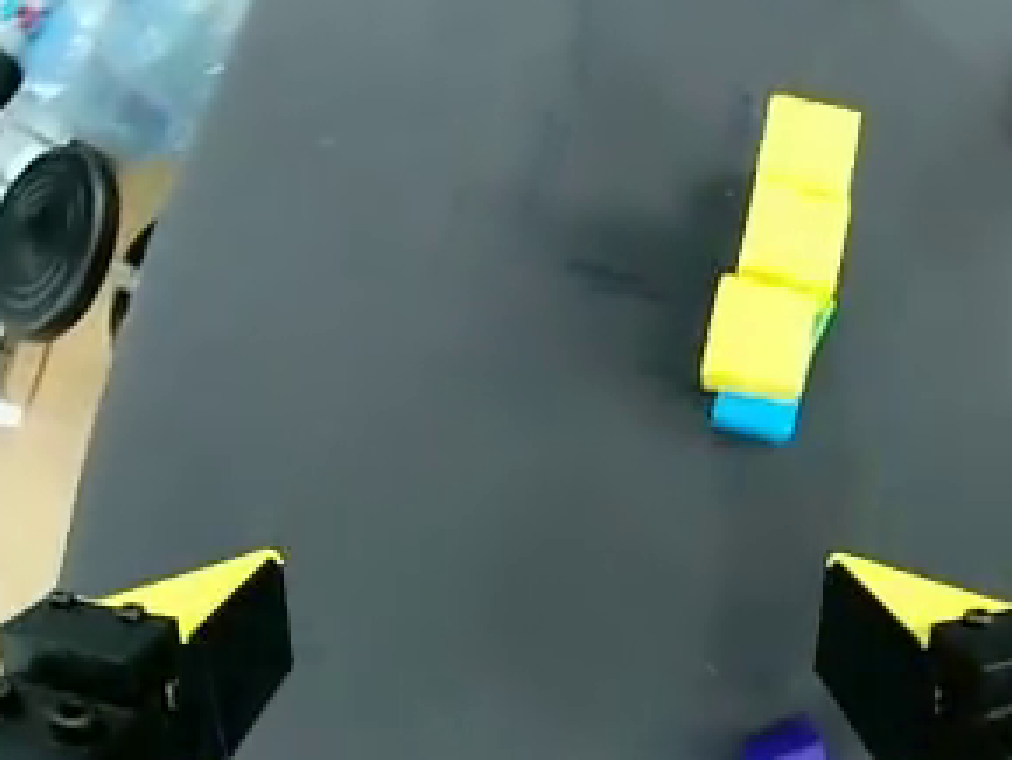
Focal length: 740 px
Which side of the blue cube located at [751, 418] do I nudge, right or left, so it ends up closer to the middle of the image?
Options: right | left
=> right
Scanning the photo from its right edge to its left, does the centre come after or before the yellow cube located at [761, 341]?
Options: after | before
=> after
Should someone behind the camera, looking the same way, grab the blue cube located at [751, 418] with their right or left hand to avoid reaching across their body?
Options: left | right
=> right
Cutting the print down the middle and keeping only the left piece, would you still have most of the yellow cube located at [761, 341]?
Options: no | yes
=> no
